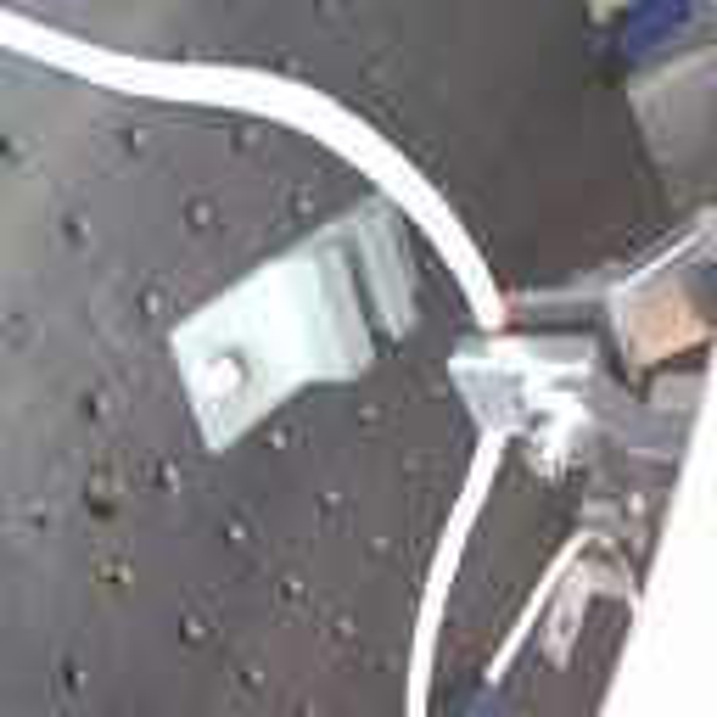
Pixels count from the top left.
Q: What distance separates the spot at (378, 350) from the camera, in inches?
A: 8.1
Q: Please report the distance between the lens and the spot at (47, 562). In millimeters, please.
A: 138
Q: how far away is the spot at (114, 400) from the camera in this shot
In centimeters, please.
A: 15.0
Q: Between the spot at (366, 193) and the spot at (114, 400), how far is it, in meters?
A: 0.102
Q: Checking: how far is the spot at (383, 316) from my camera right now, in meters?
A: 0.176
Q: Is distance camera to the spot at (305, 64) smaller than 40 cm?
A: Yep
